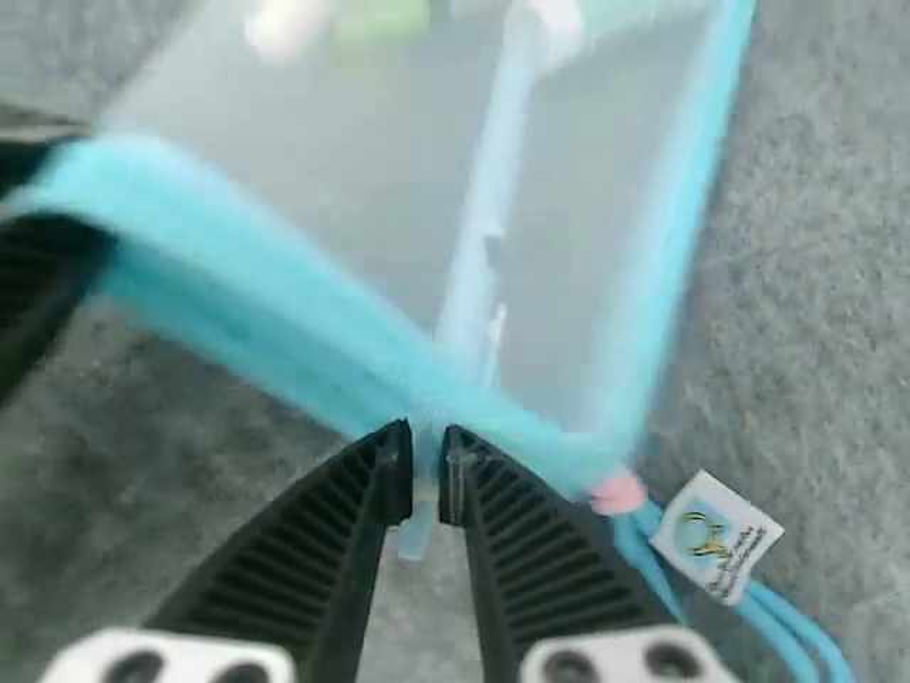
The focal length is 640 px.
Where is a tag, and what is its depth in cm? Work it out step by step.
Pixel: (714, 534)
Endpoints: (668, 504), (753, 566)
Span in pixels = √((753 − 668)² + (566 − 504)²) = 105 px
Actual span ≈ 3.3 cm
Distance from the camera = focal length × actual span ÷ span in pixels = 640 × 3.3 ÷ 105 = 20.1 cm
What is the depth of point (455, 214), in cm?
18.7
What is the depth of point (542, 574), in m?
0.09
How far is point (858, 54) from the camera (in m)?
0.23
